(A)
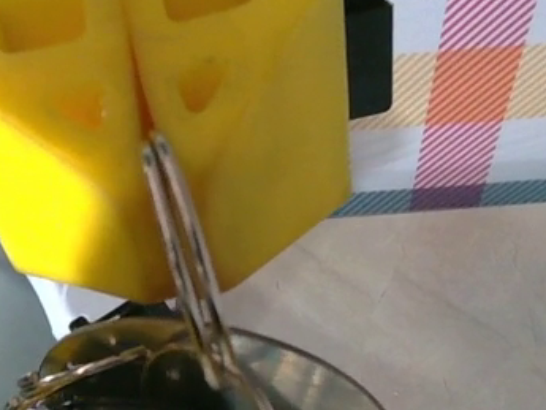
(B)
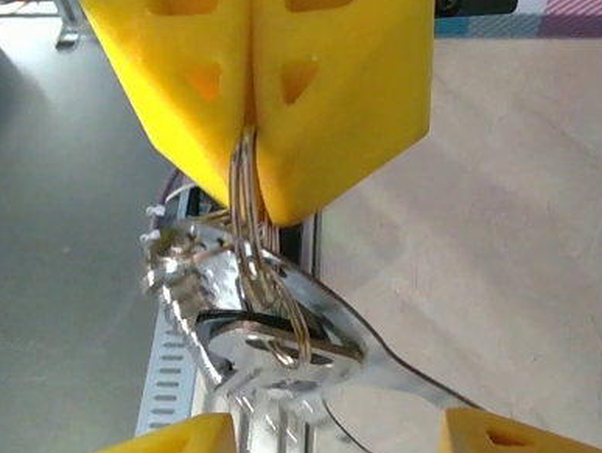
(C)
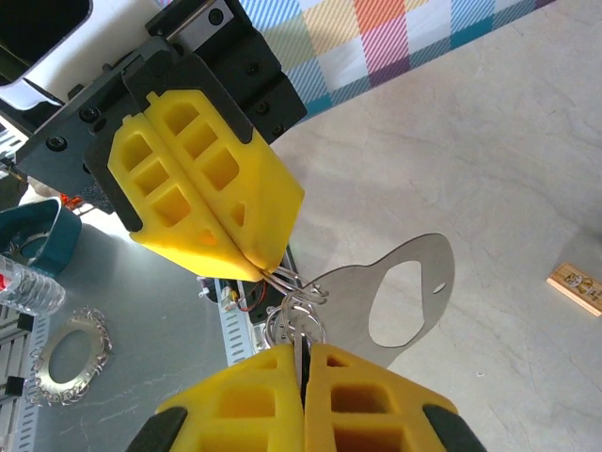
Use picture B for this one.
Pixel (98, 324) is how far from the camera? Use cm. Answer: 52.3 centimetres
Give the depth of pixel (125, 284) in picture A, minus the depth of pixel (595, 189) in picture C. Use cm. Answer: -41.0 centimetres
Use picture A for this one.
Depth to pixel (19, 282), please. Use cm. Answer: 64.1 centimetres
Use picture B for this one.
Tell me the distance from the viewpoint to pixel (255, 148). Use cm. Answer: 7.6 centimetres
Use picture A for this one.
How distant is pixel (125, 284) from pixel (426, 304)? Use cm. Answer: 58.4 centimetres
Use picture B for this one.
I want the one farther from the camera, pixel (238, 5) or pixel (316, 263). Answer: pixel (316, 263)
